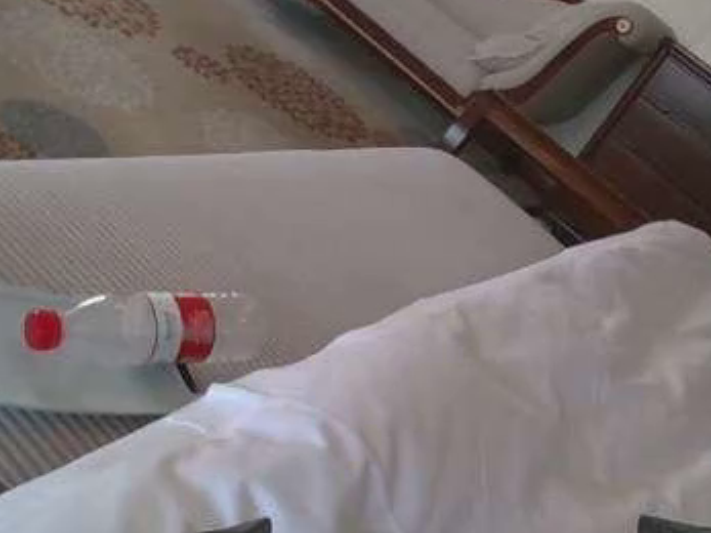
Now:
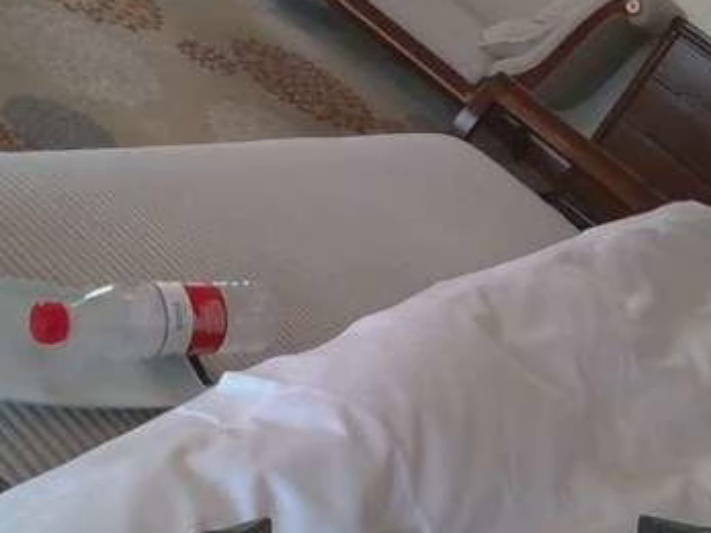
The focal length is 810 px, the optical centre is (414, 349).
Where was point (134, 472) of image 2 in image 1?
[125, 478]
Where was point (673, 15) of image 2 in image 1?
[662, 35]
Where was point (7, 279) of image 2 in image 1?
[2, 286]
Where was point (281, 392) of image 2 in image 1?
[265, 404]
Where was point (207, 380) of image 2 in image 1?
[195, 388]
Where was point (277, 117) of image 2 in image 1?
[270, 125]
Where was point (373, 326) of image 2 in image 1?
[356, 342]
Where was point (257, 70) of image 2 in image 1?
[250, 78]
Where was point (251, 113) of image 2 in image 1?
[243, 121]
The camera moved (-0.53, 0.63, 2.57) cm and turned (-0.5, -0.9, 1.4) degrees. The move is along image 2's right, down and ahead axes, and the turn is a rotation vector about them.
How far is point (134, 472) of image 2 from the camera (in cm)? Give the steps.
Same point in image 1: (125, 478)
Lens distortion: small
With the camera's turn undone = (125, 478) rotated by (0.5, 0.9, -1.4) degrees = (143, 477)
Disparity in x = 143 − 134 = 9 px, too small to triangulate
Depth by eye ≈ 33.4 cm
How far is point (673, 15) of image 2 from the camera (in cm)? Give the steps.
Same point in image 1: (662, 35)
Lens distortion: small
With the camera's turn undone = (662, 35) rotated by (0.5, 0.9, -1.4) degrees = (669, 19)
Disparity in x = 669 − 673 = -4 px, too small to triangulate
Depth by eye ≈ 291.1 cm
